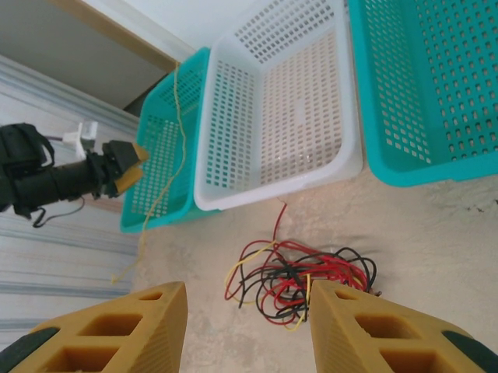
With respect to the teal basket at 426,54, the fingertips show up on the left side of the frame.
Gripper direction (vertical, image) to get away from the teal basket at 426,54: down.
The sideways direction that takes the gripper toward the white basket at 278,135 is right.
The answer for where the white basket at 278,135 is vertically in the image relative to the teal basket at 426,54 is down.
